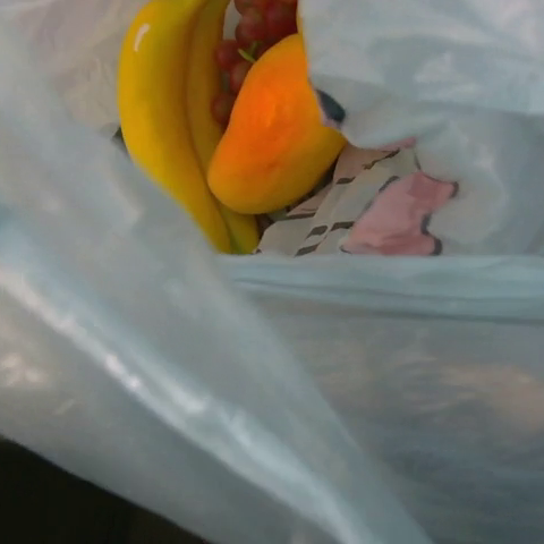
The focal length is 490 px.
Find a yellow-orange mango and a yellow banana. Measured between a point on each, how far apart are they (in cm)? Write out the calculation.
Yellow-orange mango: pixel (270, 136), depth ≈ 25.4 cm
Yellow banana: pixel (162, 113), depth ≈ 28.0 cm
Offset in the image plane ≈ 6.7 cm
Depth offset = 28.0 − 25.4 = 2.6 cm
Straight-line distance = √(offset in the image plane² + depth offset²) = √(6.7² + 2.6²) = 7.2 cm
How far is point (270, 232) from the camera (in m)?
0.263
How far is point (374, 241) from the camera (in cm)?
18.6
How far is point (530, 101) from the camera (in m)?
0.166
